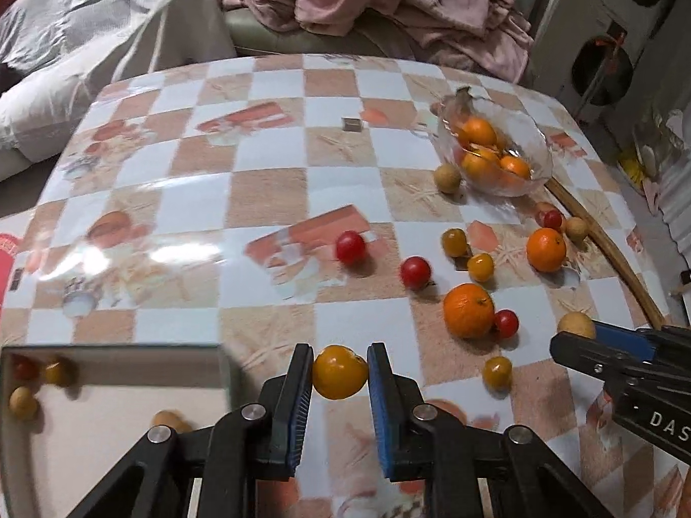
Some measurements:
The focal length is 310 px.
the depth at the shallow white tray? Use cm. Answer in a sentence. Its depth is about 16.1 centimetres.
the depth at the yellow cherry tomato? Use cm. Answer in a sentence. Its depth is about 10.8 centimetres.
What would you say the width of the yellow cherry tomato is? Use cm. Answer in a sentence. My estimate is 2.1 centimetres.
